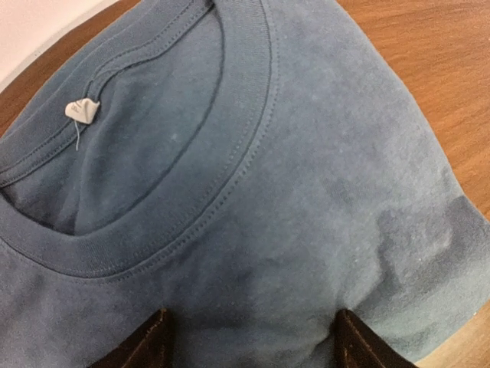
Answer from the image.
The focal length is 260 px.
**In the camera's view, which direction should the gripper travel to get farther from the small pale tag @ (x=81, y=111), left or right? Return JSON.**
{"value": "right"}

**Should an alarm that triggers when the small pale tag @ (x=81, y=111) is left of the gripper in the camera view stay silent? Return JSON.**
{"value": "no"}

